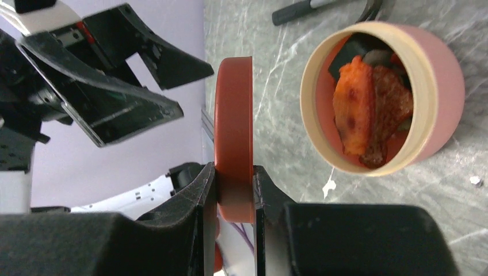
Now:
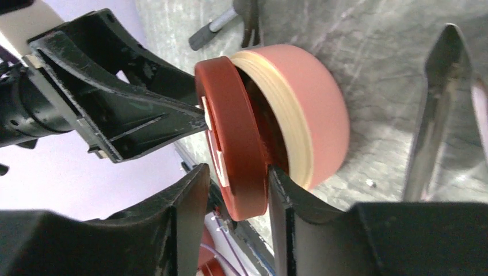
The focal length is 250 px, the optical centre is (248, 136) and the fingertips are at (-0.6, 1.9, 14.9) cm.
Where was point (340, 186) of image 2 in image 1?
[429, 180]
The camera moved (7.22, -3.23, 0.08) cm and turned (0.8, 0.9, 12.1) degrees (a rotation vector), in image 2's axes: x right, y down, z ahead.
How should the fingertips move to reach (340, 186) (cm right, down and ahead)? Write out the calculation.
Match in image 1: (429, 180)
Lens distortion: small
With the camera's turn undone = (429, 180) rotated by (-0.8, -0.9, -12.1) degrees = (429, 145)
Disparity in x = 429 - 340 = 89 px
Pixels from centre = 429 - 248 = 181 px
Depth = (focal length * move right - pixels from centre * move ahead) / disparity = (250 * 7.22 - 181 * 0.08) / 89 = (1805 - 14.48) / 89 = 1790.52 / 89 = 20.1 cm
Right of the camera = (x - centre x) * depth / focal length = (340 - 248) * 20.1 / 250 = 7.4 cm
Down from the camera = (y - centre y) * depth / focal length = (186 - 136) * 20.1 / 250 = 4.0 cm
From the fingertips = (right, down, depth) - fingertips = (7.4, 4.0, 20.1) - (-0.6, 1.9, 14.9) = (8.0, 2.1, 5.2) cm
Would the fingertips close on that exact spot? no
